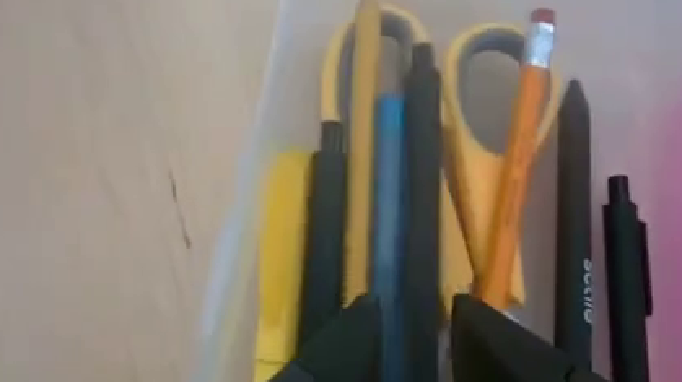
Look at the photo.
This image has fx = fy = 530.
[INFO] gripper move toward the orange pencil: right: 0.038 metres; up: 0.041 metres; forward: 0.063 metres
